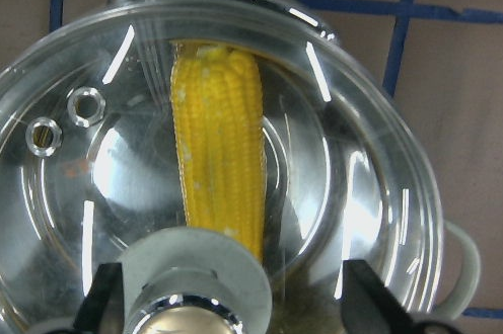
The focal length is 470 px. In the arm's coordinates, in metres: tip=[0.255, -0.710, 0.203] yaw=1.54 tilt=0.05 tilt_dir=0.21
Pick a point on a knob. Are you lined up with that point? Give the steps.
Knob: pixel (189, 319)
Where the gripper would land: (224, 243)
Offset right in the image ~ -0.014 m
Offset up in the image ~ -0.015 m
Image right, in the arm's axes = (cos(yaw), sin(yaw)) = (cos(1.54), sin(1.54)) = (0.031, 1.000)
Image up, in the arm's axes = (-sin(yaw), cos(yaw)) = (-1.000, 0.031)
Move = offset right * image right + offset up * image up = -0.014 * (0.031, 1.000) + (-0.015) * (-1.000, 0.031) = (0.015, -0.014) m
Goal = tip + move = (0.255, -0.710) + (0.015, -0.014) = (0.270, -0.724) m
Length of the move = sqrt(0.015**2 + (-0.014)**2) = 0.021 m
Lined up (within 0.02 m)? 0.021 >= 0.02, so no
